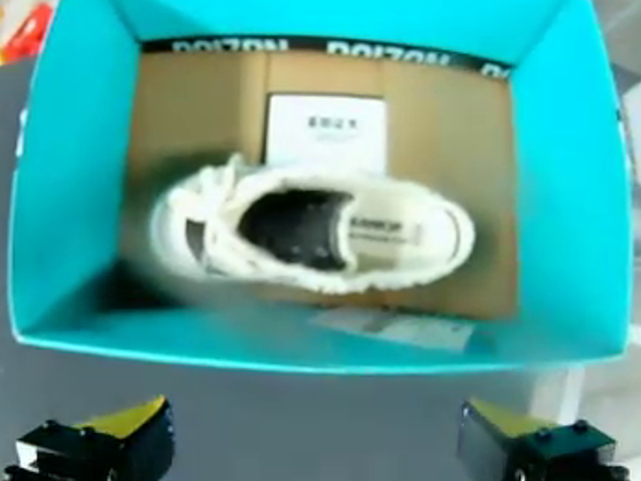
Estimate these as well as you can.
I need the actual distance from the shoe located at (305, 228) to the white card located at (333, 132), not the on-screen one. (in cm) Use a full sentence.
In the real scene, the shoe located at (305, 228) and the white card located at (333, 132) are separated by 12.1 cm, point to point.

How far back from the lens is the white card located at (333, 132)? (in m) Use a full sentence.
The white card located at (333, 132) appears at a camera distance of 0.346 m.

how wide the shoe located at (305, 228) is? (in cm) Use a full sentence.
A gripper closing on the shoe located at (305, 228) needs an opening of about 8.8 cm.

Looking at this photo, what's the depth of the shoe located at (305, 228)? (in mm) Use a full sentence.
The shoe located at (305, 228) has a depth from the camera of 278 mm.

